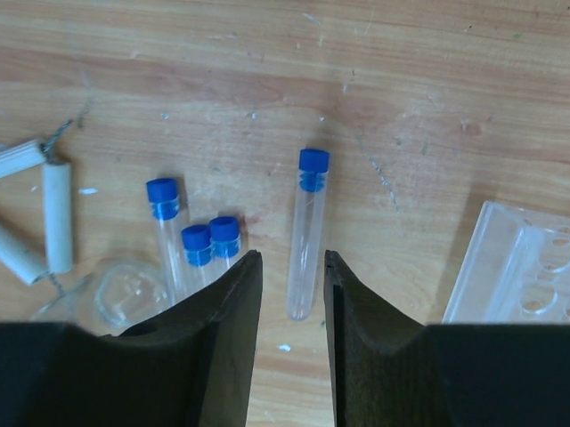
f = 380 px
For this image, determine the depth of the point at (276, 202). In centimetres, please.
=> 17.8 cm
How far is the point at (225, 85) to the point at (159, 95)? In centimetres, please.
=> 2.9 cm
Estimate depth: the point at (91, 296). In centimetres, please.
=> 20.4 cm
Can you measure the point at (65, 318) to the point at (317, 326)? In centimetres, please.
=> 13.4 cm
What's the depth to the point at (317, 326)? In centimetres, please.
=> 19.7 cm
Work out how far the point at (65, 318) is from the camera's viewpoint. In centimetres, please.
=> 21.0 cm
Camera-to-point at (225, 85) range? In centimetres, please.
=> 16.4 cm
